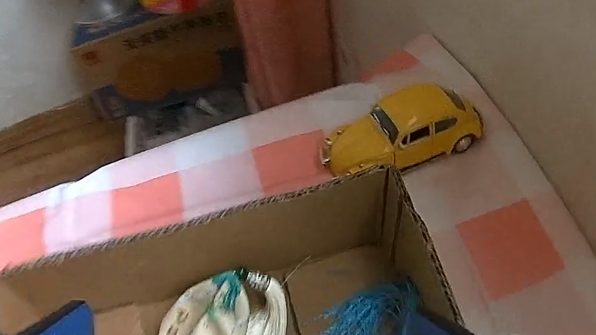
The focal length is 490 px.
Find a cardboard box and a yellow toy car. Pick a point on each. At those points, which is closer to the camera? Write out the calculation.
Cardboard box: at (139, 63), depth ≈ 92.0 cm
Yellow toy car: at (420, 122), depth ≈ 29.8 cm
Depths: 29.8 < 92.0
Answer: yellow toy car
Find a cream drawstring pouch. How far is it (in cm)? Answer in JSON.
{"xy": [205, 326], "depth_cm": 23.2}
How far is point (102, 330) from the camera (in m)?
0.29
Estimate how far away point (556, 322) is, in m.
0.23
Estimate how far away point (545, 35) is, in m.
0.25
